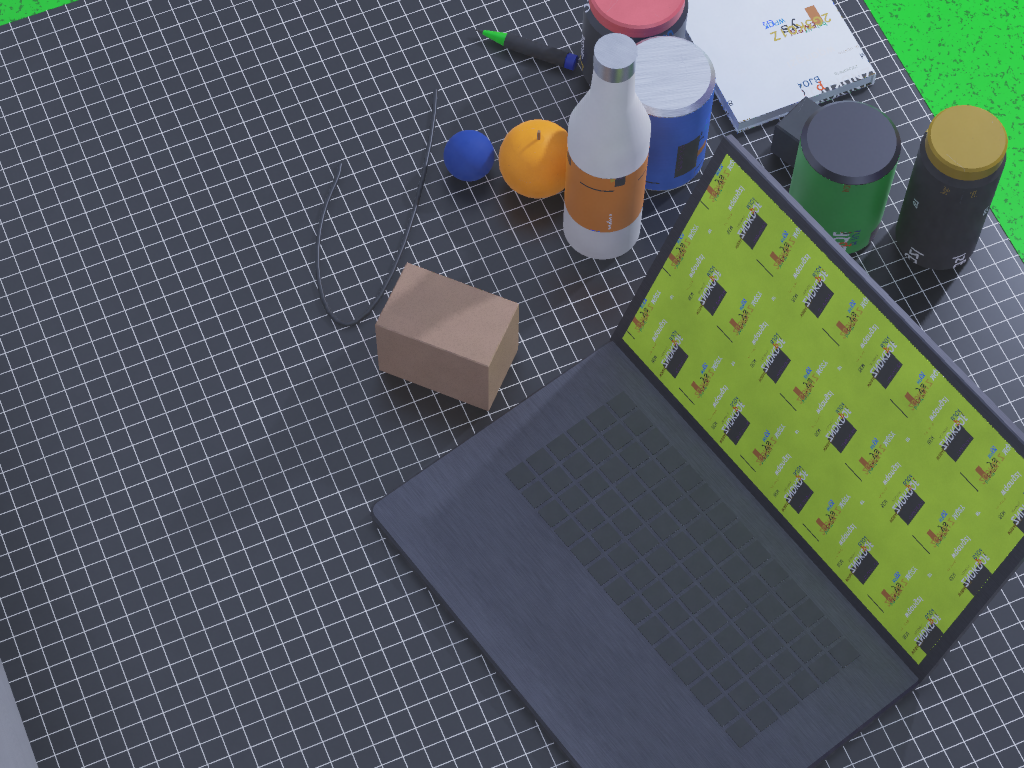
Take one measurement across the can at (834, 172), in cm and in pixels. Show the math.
Real size ≈ 7.3 cm
Opposite edges: (795, 161), (890, 188)
Size in the image = sqrt((890 - 795)^2 + (188 - 161)^2) = 99 px
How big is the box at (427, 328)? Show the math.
Real size ≈ 10.7 cm
Opposite edges: (382, 311), (512, 360)
Size in the image = sqrt((512 - 382)^2 + (360 - 311)^2) = 139 px
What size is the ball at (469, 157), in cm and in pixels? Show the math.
Real size ≈ 3.8 cm
Opposite edges: (469, 130), (469, 180)
Size in the image = 180 - 130 = 50 px
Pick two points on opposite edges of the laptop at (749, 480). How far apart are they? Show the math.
Real size ≈ 37.7 cm
Opposite edges: (522, 703), (913, 321)
Size in the image = sqrt((913 - 522)^2 + (703 - 321)^2) = 547 px
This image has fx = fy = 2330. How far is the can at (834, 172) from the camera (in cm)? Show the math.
Distance = focal length * real size / size in the image = 2330 * 7.3 / 99 = 171.8 cm
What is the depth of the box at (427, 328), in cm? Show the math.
Distance = focal length * real size / size in the image = 2330 * 10.7 / 139 = 179.4 cm
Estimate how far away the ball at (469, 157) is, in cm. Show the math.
Distance = focal length * real size / size in the image = 2330 * 3.8 / 50 = 177.1 cm
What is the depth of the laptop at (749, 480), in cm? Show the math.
Distance = focal length * real size / size in the image = 2330 * 37.7 / 547 = 160.6 cm
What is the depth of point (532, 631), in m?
1.640
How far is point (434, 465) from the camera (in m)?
1.699
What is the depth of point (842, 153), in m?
1.710
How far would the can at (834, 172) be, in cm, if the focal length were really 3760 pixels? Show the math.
Distance = focal length * real size / size in the image = 3760 * 7.3 / 99 = 277.3 cm
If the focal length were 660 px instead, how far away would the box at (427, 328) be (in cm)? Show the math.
Distance = focal length * real size / size in the image = 660 * 10.7 / 139 = 50.8 cm
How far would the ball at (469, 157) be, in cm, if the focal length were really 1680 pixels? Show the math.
Distance = focal length * real size / size in the image = 1680 * 3.8 / 50 = 127.7 cm
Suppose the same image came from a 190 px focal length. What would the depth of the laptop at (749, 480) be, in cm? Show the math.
Distance = focal length * real size / size in the image = 190 * 37.7 / 547 = 13.1 cm
